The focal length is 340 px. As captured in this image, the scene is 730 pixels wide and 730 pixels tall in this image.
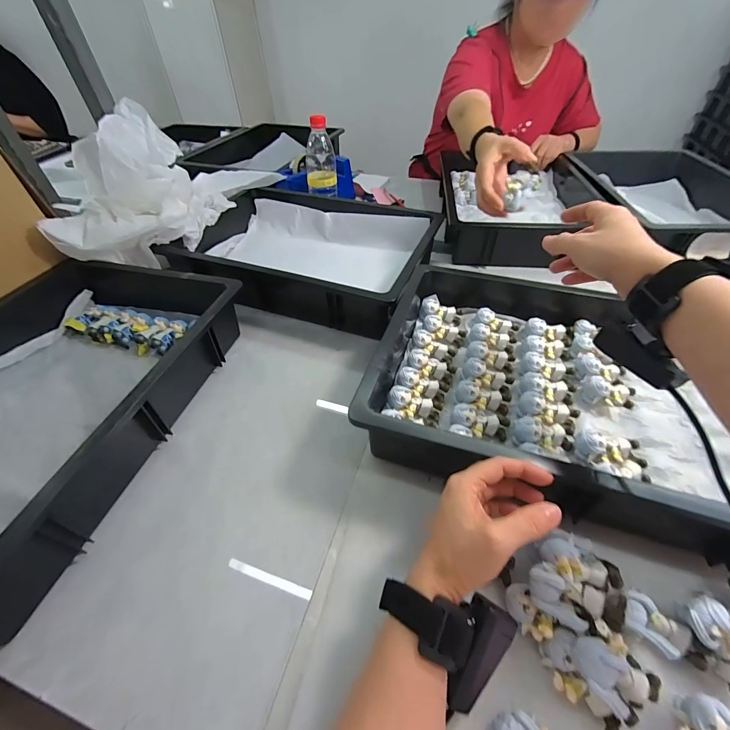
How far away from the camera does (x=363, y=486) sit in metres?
0.381

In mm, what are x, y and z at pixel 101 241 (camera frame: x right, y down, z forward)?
(-402, -188, 526)

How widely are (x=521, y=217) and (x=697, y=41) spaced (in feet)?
5.586

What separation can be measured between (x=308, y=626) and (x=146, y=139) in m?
0.686

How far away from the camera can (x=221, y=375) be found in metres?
0.497

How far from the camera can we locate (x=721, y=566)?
31.0 centimetres

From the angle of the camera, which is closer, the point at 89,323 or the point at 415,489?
the point at 415,489

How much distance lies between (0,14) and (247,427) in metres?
2.227

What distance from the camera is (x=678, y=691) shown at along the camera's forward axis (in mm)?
258

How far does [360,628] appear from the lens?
0.292 metres

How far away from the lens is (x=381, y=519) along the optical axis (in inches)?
13.86

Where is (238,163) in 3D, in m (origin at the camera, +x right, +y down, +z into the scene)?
(-0.358, -0.570, 0.972)

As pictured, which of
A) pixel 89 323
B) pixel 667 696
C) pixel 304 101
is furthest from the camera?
pixel 304 101

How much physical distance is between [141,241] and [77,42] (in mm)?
270

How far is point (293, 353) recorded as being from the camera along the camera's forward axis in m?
0.537

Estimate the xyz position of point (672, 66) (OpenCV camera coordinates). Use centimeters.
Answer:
(142.1, -137.8, 159.0)

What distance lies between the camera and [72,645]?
0.958 ft

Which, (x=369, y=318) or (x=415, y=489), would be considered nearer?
(x=415, y=489)

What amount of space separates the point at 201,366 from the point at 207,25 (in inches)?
100.86

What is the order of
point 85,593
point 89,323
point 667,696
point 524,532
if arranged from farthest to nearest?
point 89,323, point 85,593, point 667,696, point 524,532

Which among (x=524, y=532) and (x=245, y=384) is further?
(x=245, y=384)

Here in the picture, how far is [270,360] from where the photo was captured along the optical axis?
52.3cm

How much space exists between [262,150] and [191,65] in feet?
5.256
